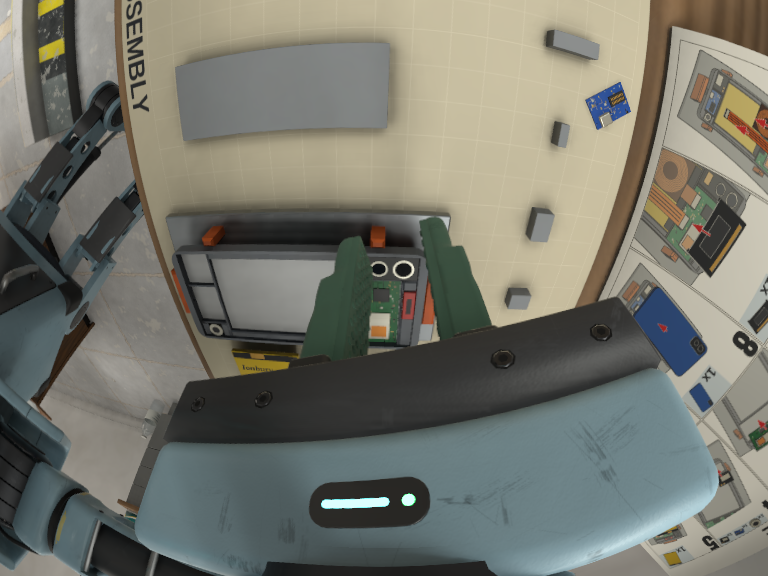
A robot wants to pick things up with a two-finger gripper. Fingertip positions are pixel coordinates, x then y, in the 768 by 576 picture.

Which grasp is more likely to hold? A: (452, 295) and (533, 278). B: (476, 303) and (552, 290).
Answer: B

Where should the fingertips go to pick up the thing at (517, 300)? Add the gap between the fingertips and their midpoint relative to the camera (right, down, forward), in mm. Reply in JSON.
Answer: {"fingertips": [[510, 314], [521, 276]], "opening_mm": 35, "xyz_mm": [97, 6, 231]}

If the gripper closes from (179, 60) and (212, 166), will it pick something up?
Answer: No

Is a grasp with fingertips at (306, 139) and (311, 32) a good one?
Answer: Yes

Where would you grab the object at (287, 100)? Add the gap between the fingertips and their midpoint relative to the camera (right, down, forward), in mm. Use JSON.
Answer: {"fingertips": [[276, 30], [281, 147]], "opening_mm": 68, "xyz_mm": [-57, -107, 150]}

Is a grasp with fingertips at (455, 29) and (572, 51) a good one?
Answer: No

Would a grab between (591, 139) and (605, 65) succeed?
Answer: No

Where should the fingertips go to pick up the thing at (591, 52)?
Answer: [[567, 70], [571, 19]]

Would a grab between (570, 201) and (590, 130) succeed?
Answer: No

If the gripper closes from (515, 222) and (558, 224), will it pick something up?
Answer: Yes

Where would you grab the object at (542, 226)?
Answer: [[513, 220], [560, 224]]

